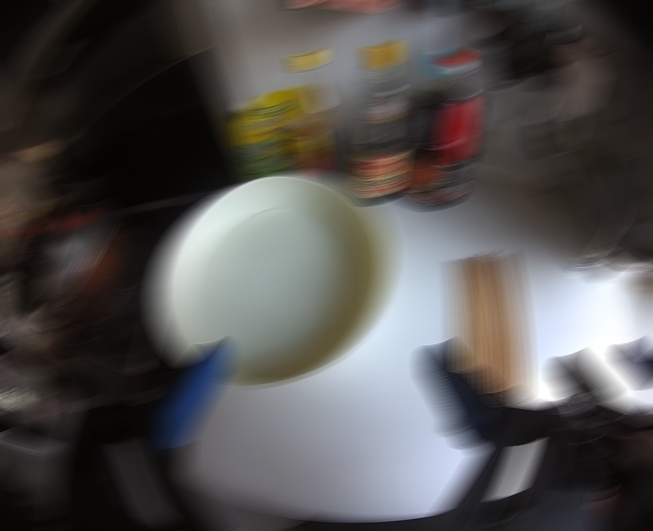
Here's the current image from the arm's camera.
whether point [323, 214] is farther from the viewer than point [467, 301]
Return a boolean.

true

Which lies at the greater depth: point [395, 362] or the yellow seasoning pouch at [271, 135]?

the yellow seasoning pouch at [271, 135]

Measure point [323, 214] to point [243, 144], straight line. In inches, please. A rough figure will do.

9 in

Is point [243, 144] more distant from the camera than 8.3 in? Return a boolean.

true

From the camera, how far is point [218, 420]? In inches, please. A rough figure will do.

10 in

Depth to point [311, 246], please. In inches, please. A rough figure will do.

14 in

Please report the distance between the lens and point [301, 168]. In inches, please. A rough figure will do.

18 in

